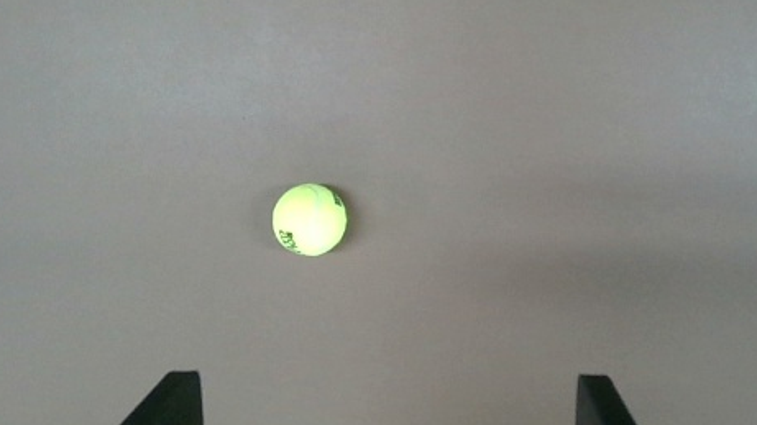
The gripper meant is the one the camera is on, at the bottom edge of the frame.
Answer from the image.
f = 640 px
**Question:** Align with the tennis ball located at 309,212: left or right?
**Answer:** Left

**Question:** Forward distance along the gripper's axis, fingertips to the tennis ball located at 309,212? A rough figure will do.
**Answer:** About 419 mm

